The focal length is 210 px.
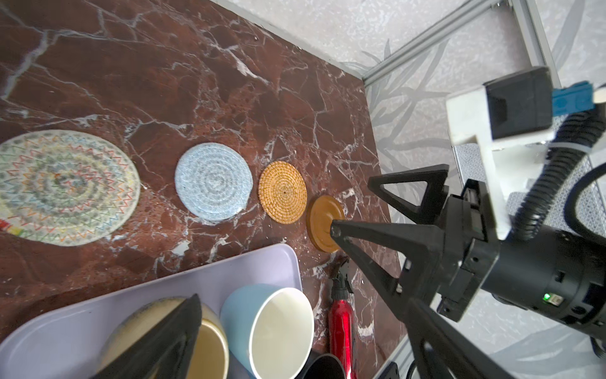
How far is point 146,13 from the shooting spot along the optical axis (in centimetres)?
28.7

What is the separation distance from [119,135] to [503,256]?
0.37 m

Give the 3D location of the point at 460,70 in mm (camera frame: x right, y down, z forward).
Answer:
(417, -291, 561)

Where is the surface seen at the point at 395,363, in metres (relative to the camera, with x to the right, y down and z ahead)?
(0.217, 0.382, 0.498)

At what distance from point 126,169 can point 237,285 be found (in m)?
0.19

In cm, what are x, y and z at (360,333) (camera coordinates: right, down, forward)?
(12.5, 29.0, 45.5)

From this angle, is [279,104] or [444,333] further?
[279,104]

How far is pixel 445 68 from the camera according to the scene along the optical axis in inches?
22.97

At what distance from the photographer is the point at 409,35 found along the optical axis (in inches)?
23.46

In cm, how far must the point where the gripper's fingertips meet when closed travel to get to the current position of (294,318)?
19.3

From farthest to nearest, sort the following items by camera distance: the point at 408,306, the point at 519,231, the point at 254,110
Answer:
the point at 254,110 → the point at 519,231 → the point at 408,306

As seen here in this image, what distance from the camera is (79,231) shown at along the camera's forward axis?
0.20 metres

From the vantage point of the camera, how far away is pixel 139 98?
0.26m

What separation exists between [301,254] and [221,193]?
177 millimetres

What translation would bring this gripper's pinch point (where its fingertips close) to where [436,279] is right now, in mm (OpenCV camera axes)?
(79, -1, 30)

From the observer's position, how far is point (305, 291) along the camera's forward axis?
14.95 inches

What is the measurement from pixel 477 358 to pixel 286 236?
324 mm

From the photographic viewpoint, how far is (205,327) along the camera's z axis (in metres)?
0.19

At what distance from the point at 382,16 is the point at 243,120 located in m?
0.44

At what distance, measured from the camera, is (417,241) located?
0.413ft

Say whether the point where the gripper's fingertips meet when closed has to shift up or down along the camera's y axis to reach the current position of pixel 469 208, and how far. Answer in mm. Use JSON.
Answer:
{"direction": "up", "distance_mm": 38}

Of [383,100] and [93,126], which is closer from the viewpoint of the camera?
[93,126]

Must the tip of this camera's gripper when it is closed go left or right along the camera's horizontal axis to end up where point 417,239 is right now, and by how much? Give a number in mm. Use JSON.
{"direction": "right", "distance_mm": 70}

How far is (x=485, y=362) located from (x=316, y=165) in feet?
1.35

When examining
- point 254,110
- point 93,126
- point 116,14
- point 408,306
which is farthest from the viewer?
point 254,110

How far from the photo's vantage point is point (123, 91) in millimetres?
254

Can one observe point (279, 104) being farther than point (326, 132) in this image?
No
